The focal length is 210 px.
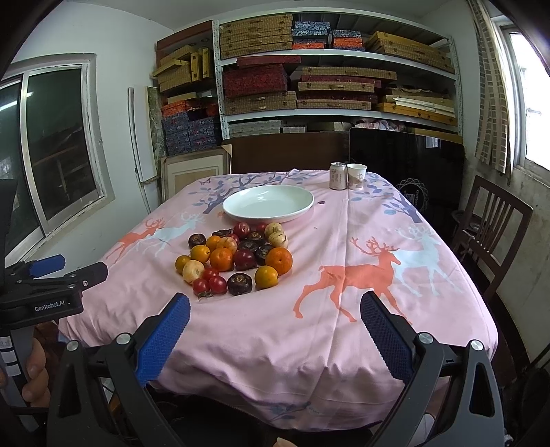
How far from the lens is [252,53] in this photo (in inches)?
41.98

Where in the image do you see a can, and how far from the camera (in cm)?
(338, 176), 69.6 cm

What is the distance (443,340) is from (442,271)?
16.0 centimetres

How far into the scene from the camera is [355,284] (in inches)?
12.77

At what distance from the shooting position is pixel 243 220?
0.504 m

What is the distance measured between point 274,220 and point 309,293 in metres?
0.222

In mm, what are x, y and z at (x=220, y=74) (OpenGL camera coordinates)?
(-420, 1199, -1212)

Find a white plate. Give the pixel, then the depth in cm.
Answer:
(268, 204), 63.1 cm

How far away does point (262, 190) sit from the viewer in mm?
688

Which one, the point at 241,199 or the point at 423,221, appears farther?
the point at 241,199

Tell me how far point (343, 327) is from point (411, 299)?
13.0 cm

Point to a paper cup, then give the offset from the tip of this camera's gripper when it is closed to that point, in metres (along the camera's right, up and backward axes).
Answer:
(356, 176), offset (0.275, 0.235, -0.543)

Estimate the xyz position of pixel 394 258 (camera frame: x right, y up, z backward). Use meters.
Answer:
(0.230, -0.047, -0.366)

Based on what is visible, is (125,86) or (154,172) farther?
(154,172)

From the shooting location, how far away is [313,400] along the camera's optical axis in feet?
0.631

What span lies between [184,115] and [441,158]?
6.771 feet

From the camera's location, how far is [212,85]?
4.912ft

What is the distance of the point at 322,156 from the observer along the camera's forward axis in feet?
4.600

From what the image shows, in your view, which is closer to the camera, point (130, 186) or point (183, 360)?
point (183, 360)

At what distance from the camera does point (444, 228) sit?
1.291 metres
